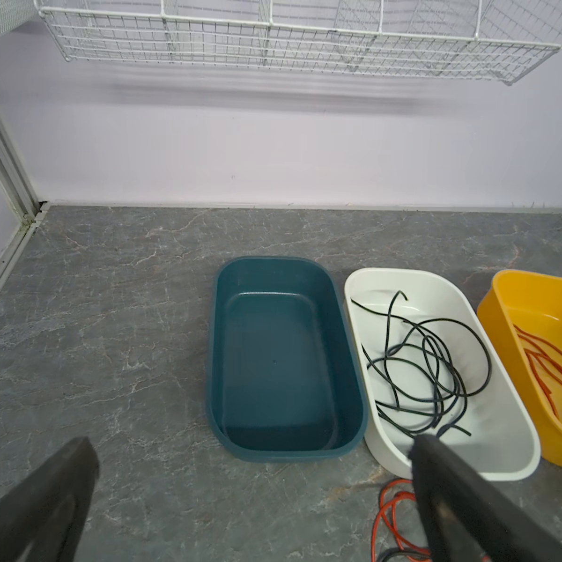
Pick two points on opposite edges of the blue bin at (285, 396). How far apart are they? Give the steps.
True span ≈ 24.6 cm
Opposite edges: (287, 257), (287, 461)
Span in the image = 461 - 257 = 204 px
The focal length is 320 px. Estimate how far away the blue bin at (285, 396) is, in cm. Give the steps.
Distance = focal length × true span / span in the image = 320 × 24.6 / 204 = 38.6 cm
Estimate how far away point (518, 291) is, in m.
0.476
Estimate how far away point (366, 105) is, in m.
0.554
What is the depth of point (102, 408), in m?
0.369
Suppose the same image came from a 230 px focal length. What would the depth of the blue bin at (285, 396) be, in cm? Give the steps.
Distance = focal length × true span / span in the image = 230 × 24.6 / 204 = 27.7 cm
